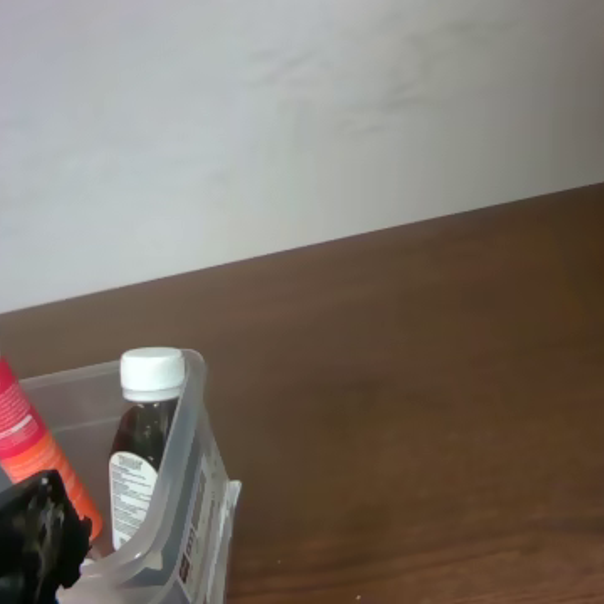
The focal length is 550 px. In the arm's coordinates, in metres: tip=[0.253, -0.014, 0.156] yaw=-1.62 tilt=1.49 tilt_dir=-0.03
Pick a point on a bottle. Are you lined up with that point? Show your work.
Bottle: pixel (153, 366)
Going straight down, the gripper lands: below the picture
Gap right in the picture ≈ -0.099 m
Gap up in the picture ≈ 0.145 m
Picture right, in the arm's axes = (cos(yaw), sin(yaw)) = (cos(-1.62), sin(-1.62)) = (-0.049, -0.999)
Picture up, in the arm's axes = (-sin(yaw), cos(yaw)) = (0.999, -0.049)
Move = gap right × picture right + gap up × picture up = -0.099 × (-0.049, -0.999) + 0.145 × (0.999, -0.049) = (0.150, 0.092) m
New position = tip + move = (0.253, -0.014) + (0.150, 0.092) = (0.403, 0.078) m
Length of the move = √(0.150² + 0.092²) = 0.176 m
Lined up (within 0.02 m)? 0.176 ≥ 0.02, so no
